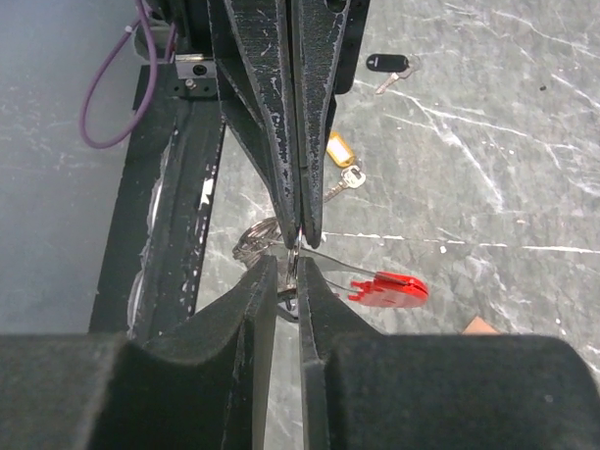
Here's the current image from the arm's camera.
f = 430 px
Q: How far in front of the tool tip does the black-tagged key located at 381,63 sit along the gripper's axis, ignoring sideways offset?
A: Roughly 37.4 cm ahead of the tips.
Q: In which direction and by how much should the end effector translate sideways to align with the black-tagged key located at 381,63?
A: For the black-tagged key located at 381,63: 9.8 cm right.
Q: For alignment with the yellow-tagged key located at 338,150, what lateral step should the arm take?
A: 4.6 cm right.
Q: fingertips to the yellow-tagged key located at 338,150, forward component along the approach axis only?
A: Around 27.8 cm forward.
